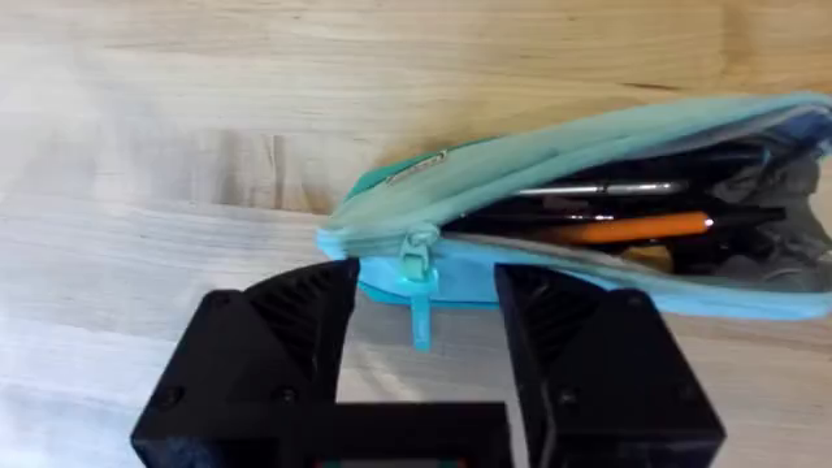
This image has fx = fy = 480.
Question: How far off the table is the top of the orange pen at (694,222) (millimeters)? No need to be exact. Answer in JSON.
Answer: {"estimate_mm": 48}

